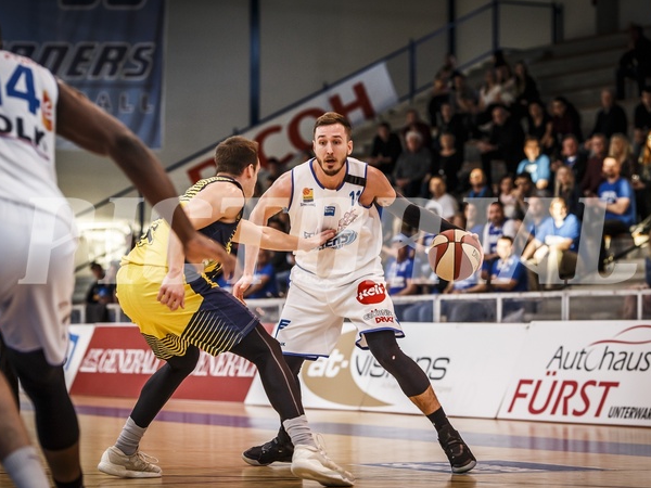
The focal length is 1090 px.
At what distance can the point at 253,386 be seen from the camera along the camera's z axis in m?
14.0

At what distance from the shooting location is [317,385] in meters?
13.2

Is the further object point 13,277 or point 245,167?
point 245,167

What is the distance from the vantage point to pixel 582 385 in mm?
10860

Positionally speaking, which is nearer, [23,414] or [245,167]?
[245,167]

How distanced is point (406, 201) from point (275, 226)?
367 inches

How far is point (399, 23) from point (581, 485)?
21.1 meters

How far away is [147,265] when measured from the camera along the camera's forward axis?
6450mm

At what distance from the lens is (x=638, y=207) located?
46.3 feet

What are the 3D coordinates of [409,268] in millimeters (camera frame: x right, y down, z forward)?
(1105, 321, 14338)

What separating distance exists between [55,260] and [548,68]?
1827cm

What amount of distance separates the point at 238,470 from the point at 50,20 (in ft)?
58.3

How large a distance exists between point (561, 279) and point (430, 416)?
6.19 m

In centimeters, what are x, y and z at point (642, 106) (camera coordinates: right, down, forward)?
(468, -202, 1607)

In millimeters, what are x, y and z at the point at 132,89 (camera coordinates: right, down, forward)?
(-4077, -3273, 23135)

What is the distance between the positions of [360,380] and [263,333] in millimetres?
6745

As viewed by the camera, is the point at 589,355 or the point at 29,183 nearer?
the point at 29,183

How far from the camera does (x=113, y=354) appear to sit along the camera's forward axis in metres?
15.8

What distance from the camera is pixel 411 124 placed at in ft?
62.8

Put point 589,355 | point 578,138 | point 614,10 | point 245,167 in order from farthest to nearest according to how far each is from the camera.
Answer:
point 614,10, point 578,138, point 589,355, point 245,167

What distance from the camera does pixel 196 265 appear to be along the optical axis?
21.0 feet

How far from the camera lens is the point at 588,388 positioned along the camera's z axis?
10.8 metres

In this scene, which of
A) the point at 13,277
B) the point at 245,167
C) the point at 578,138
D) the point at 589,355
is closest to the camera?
the point at 13,277
